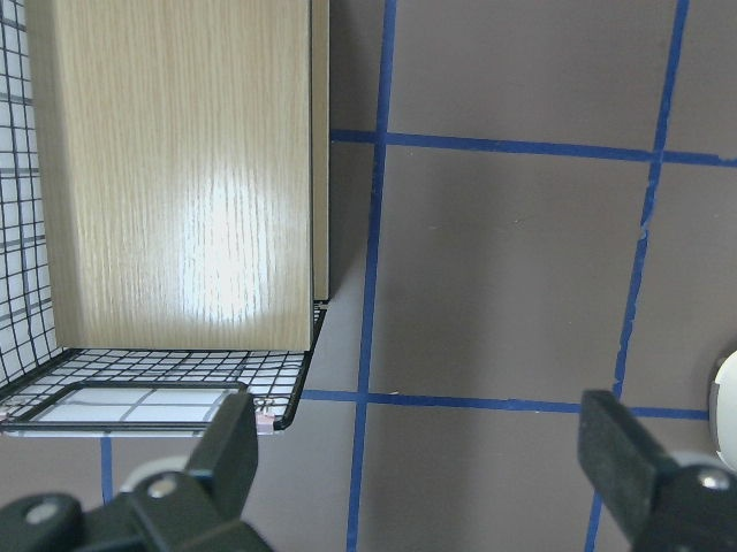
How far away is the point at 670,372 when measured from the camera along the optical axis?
1.626 feet

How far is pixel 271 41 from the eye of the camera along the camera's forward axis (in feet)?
1.256

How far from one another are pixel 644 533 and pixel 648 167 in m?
0.452

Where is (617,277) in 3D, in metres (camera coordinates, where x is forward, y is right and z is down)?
(0.484, 0.222, 0.002)

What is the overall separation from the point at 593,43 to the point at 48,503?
50.1 centimetres

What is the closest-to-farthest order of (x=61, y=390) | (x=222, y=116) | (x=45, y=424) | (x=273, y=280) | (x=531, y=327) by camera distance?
1. (x=45, y=424)
2. (x=61, y=390)
3. (x=222, y=116)
4. (x=273, y=280)
5. (x=531, y=327)

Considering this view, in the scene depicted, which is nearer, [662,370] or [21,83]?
[21,83]

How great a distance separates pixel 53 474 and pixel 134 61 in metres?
0.389

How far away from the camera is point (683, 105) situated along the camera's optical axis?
0.465m

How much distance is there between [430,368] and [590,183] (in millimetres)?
220

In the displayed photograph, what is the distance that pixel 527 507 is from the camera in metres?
0.513

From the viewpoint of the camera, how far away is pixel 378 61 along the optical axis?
456mm

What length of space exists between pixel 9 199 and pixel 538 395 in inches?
18.36

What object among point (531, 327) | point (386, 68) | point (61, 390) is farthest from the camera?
point (531, 327)

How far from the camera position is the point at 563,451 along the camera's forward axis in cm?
50.5

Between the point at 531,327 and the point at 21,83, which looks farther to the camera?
the point at 531,327

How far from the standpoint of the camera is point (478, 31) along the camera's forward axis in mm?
456

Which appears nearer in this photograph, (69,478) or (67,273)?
(67,273)

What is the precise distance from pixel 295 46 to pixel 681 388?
0.453 meters

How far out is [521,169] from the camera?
0.471 meters

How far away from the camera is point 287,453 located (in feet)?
1.652

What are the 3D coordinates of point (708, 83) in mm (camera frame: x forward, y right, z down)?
(463, 293, -168)

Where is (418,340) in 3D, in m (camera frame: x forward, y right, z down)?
(0.491, 0.041, 0.061)
